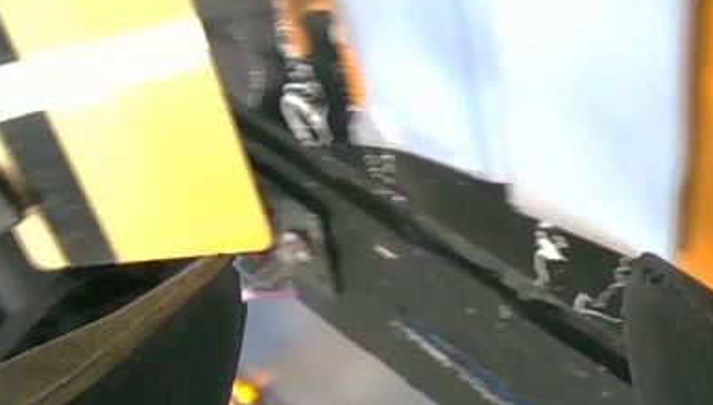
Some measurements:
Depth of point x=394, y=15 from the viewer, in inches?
9.4
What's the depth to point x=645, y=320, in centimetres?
12.4
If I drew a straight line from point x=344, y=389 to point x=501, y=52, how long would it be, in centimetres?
38.5
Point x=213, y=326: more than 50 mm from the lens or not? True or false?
true
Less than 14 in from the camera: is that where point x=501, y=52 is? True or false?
true
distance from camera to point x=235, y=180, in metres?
0.163
